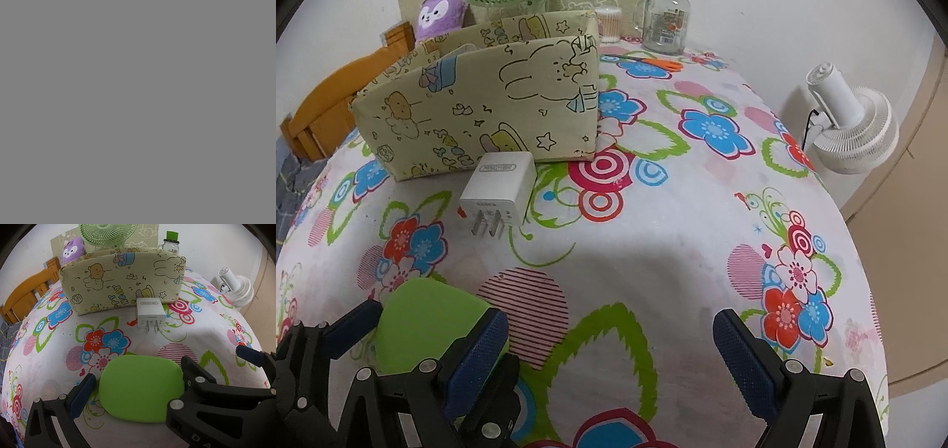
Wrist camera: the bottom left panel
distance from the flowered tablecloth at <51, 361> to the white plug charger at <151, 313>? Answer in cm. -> 16.5 centimeters.
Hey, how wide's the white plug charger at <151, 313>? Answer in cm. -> 3.9 centimeters.
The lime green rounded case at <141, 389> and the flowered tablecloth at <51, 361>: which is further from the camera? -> The flowered tablecloth.
